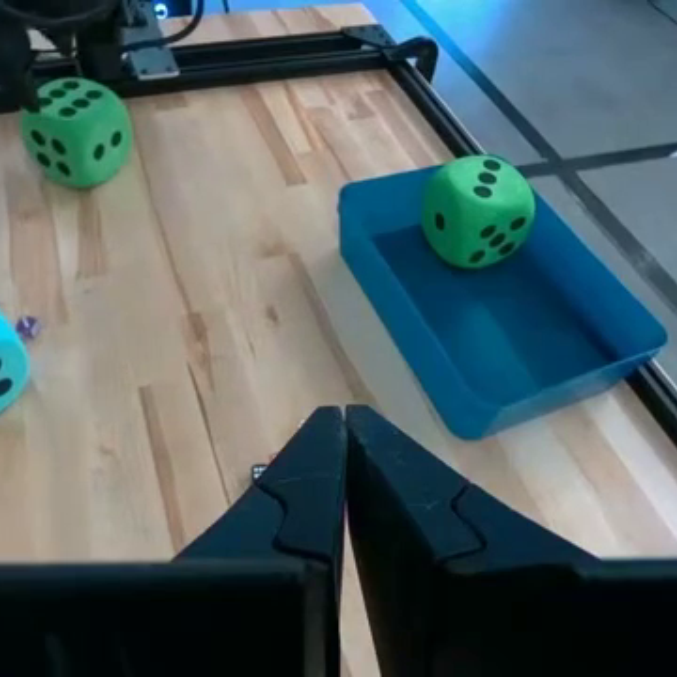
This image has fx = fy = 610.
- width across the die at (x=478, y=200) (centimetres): 10.0
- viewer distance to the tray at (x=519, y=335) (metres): 0.551
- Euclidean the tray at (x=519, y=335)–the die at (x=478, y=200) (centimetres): 12.7
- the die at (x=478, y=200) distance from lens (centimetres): 54.2
